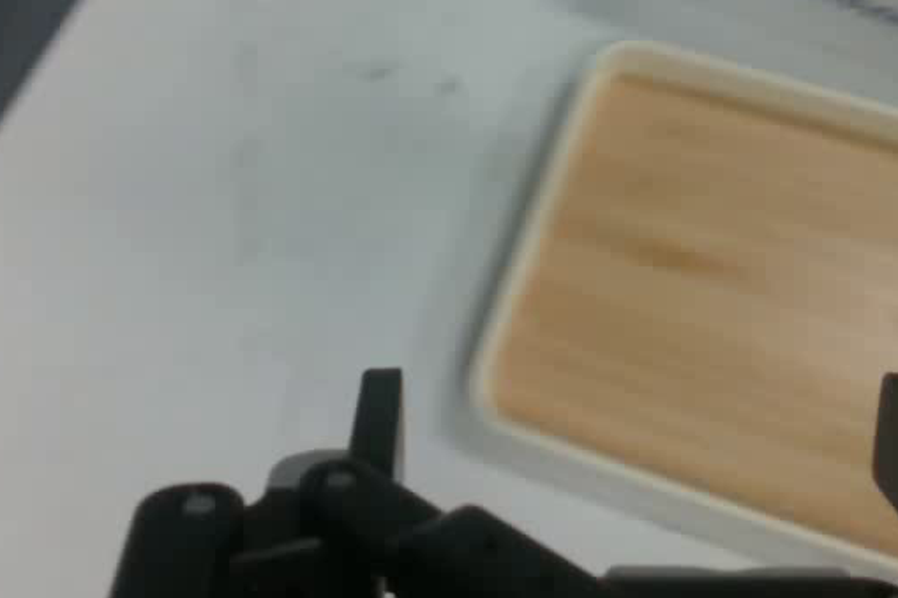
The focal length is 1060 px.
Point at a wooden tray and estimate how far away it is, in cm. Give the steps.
Position in the image: (754, 316)
Edges: (713, 497), (855, 99)
Apparent size = sqrt((855 - 713)**2 + (497 - 99)**2) = 423 px
Real size ~ 18.9 cm
Depth = focal length * real size / apparent size = 1060 * 18.9 / 423 = 47.4 cm
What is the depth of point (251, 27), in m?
0.51
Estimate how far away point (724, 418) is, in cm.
43.4
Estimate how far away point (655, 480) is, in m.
0.42
